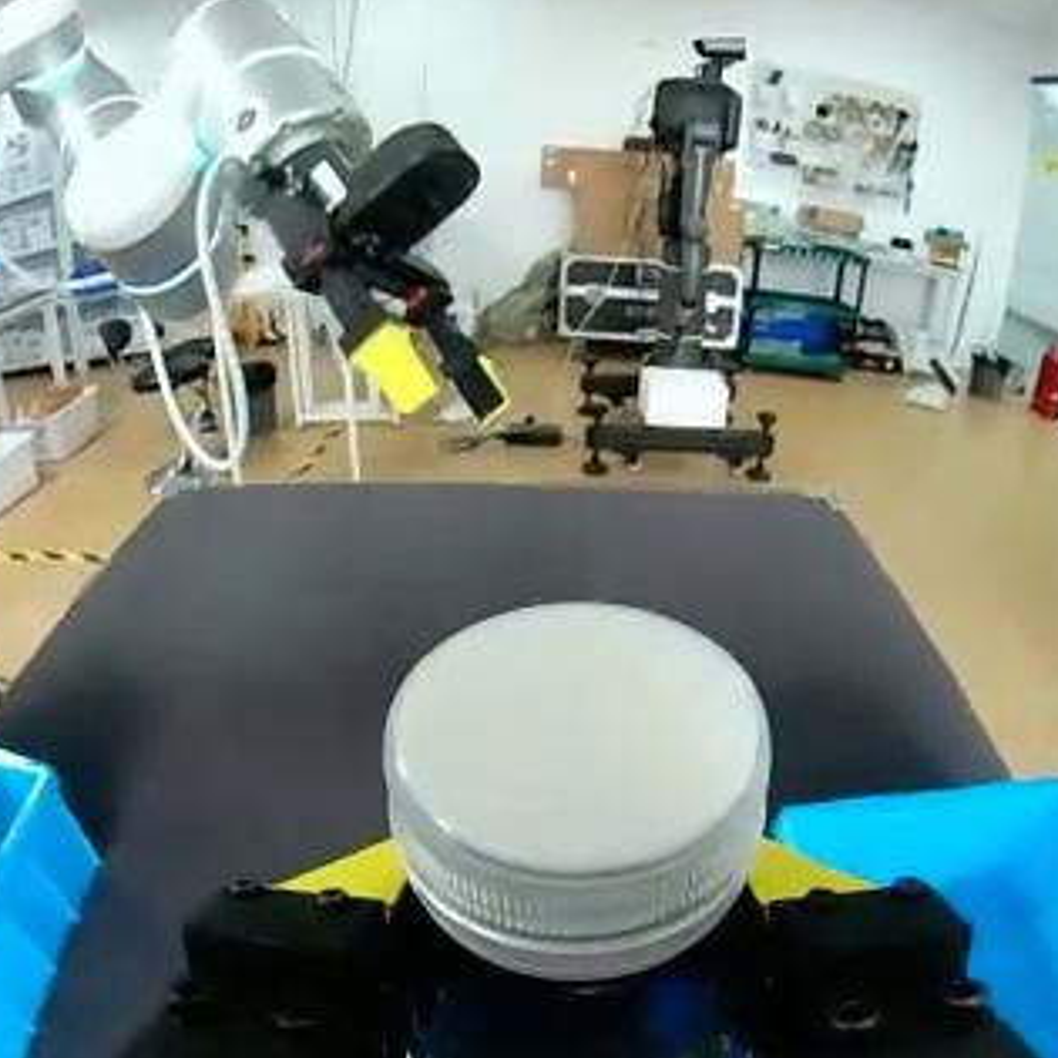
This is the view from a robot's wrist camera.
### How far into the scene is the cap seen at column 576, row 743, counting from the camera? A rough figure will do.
8 centimetres

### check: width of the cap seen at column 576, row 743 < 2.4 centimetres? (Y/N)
N

